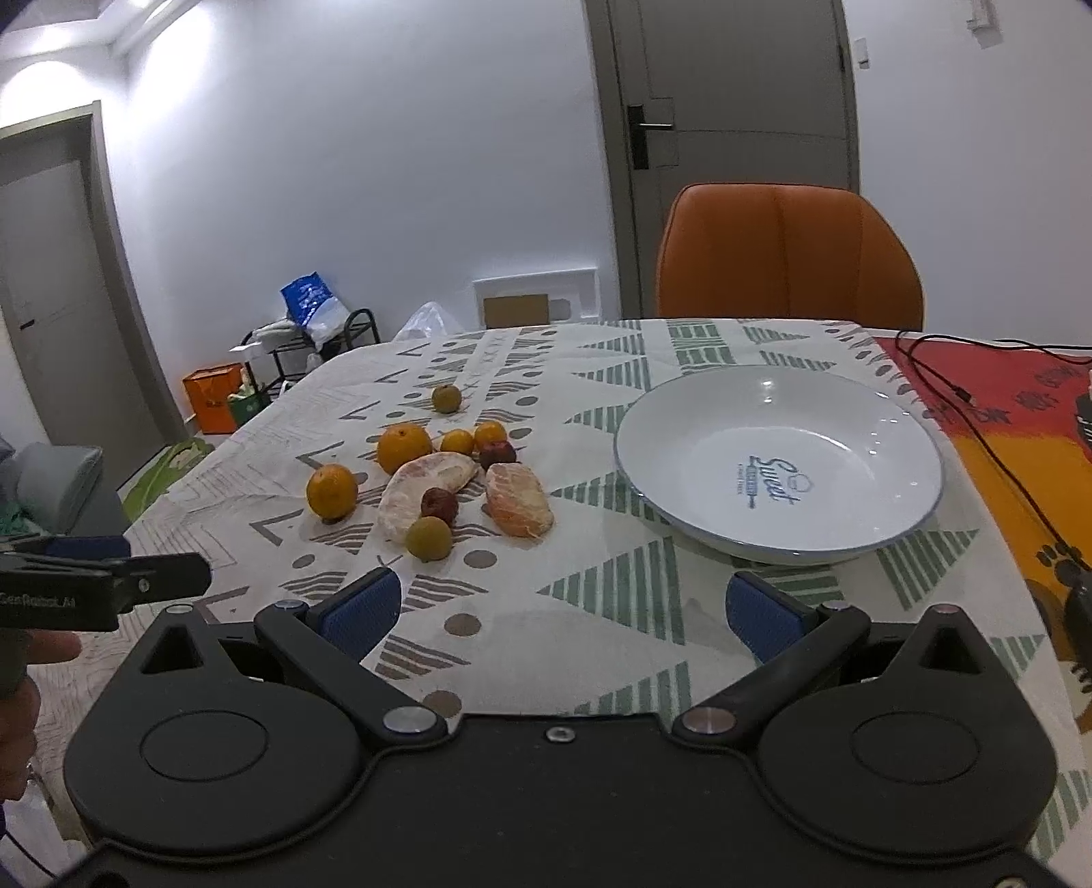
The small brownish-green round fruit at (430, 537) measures 2.8 cm across.
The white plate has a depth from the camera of 31.7 cm.
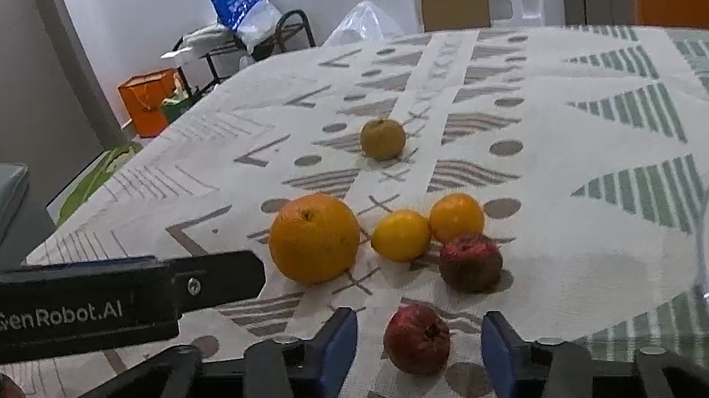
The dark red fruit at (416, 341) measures 2.3 cm across.
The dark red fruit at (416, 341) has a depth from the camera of 16.0 cm.
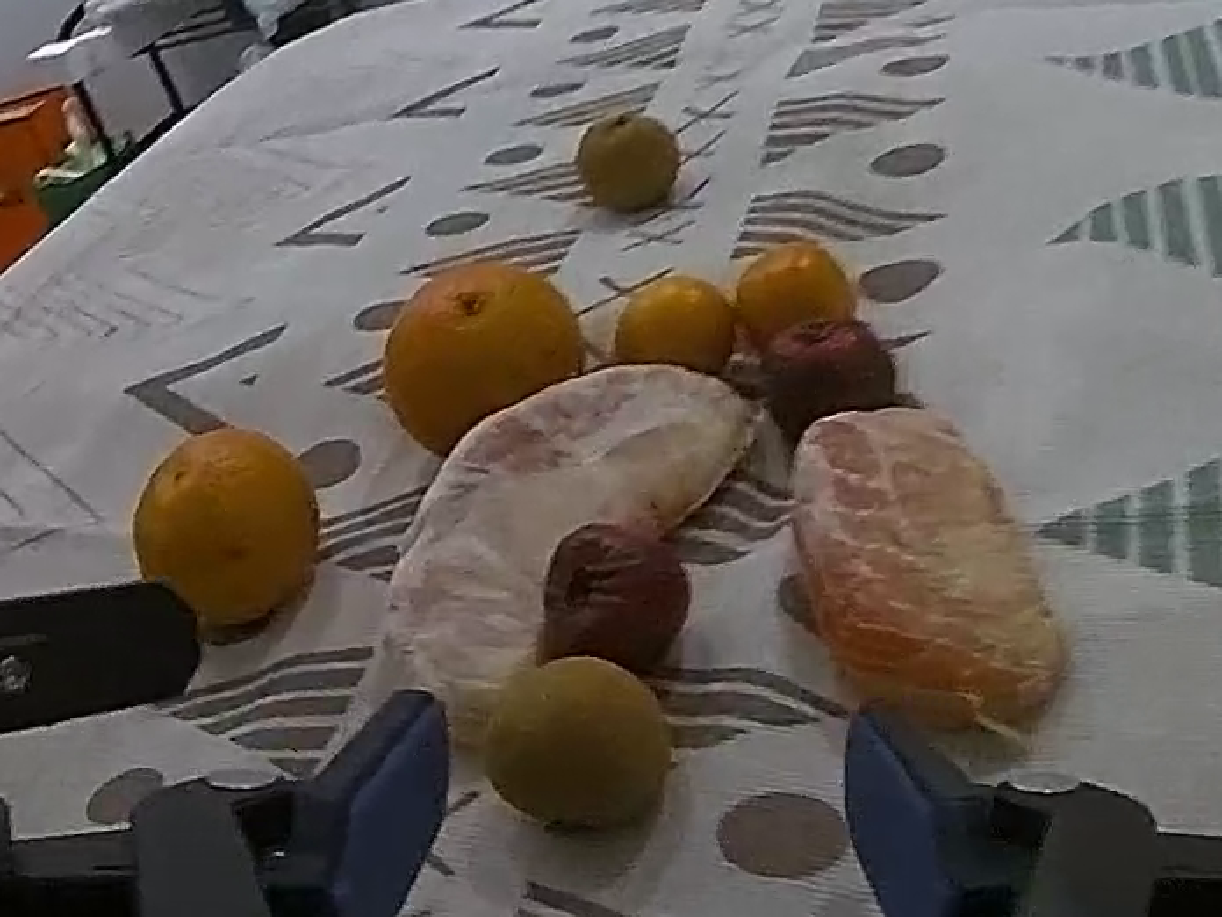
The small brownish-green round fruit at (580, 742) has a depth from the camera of 18.3 cm.
